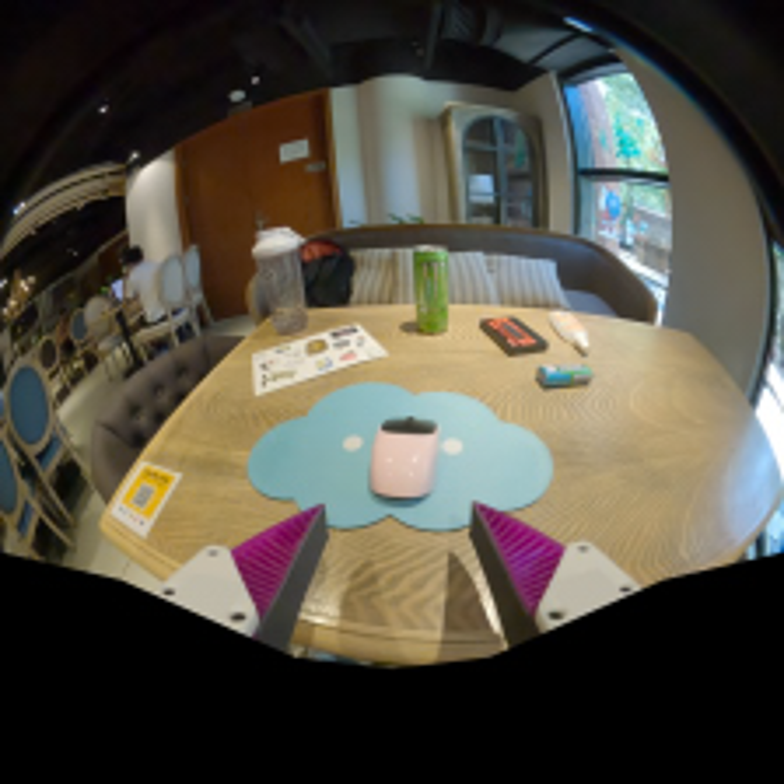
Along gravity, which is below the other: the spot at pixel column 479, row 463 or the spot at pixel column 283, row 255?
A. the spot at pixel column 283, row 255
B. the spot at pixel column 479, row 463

B

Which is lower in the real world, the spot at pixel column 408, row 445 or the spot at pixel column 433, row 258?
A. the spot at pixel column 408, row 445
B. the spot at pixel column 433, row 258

A

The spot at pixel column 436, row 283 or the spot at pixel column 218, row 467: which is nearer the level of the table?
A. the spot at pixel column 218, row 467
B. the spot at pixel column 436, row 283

A

